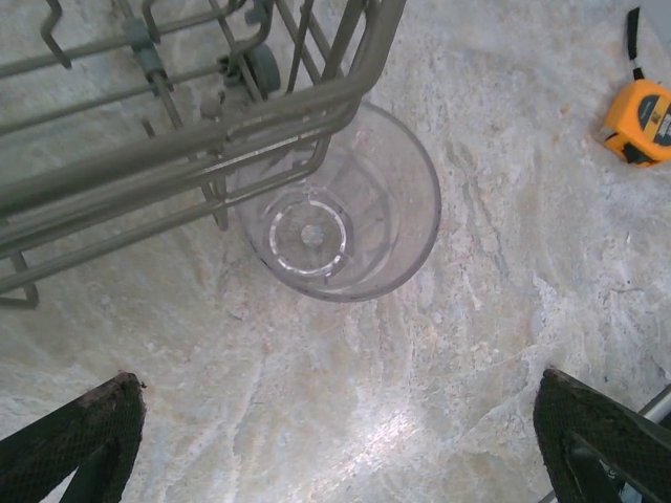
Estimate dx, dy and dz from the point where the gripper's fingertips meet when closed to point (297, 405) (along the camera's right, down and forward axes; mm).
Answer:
(-22, 52, 133)

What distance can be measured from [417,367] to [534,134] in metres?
0.188

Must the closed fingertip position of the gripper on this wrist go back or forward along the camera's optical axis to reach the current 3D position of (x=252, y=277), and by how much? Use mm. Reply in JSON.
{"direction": "forward", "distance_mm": 140}

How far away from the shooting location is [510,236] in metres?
0.278

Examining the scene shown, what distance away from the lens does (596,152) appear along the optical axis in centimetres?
30.7

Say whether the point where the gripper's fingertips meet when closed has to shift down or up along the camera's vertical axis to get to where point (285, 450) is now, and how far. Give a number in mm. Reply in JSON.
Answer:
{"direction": "down", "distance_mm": 74}

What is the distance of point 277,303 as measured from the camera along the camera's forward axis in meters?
0.236

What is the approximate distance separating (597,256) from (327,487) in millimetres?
240

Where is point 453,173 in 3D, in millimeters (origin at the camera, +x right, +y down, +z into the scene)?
(80, -54, 276)

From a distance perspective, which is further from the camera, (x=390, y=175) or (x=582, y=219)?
(x=582, y=219)

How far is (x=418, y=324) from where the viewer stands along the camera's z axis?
0.253 meters

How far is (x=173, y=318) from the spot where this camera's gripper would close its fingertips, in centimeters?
15.4

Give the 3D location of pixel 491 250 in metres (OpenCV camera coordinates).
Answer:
(0.104, -0.002, 0.273)

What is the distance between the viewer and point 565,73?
31.3 cm

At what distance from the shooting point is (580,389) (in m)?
0.080

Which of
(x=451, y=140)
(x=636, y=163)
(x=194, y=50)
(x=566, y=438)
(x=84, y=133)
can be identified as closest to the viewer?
(x=566, y=438)

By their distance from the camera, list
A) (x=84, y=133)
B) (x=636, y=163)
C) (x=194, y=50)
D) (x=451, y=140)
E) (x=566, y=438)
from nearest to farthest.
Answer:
(x=566, y=438)
(x=84, y=133)
(x=194, y=50)
(x=451, y=140)
(x=636, y=163)

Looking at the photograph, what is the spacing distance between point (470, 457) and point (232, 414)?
0.144 meters

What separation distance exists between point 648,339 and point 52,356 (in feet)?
1.236

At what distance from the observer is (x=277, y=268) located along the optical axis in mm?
237

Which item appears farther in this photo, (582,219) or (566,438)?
(582,219)

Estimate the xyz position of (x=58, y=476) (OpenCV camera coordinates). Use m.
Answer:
(-0.046, 0.037, 0.067)

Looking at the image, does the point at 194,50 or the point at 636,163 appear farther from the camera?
the point at 636,163

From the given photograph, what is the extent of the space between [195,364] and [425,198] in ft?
0.551

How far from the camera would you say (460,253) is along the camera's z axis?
267 mm

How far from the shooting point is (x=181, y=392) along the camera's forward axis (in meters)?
0.217

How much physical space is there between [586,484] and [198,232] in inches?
8.11
